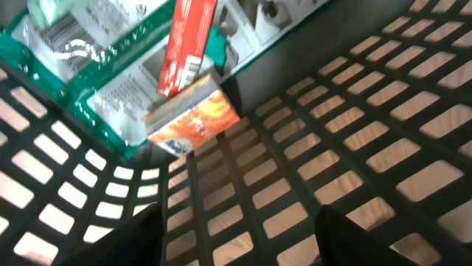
Prompt: in gripper-cam coordinates, is the white barcode label seen at column 194, row 61 an up move or a down move?
Options: up | down
Response: up

Prompt: Would you say the small barcode seen at column 66, row 32 is less than 40 cm from the gripper's fingertips?
Options: Yes | No
Response: Yes

Prompt: How should I move, left or right, to get my gripper in line with the white barcode label seen at column 194, row 61?
Options: right | left
Response: left

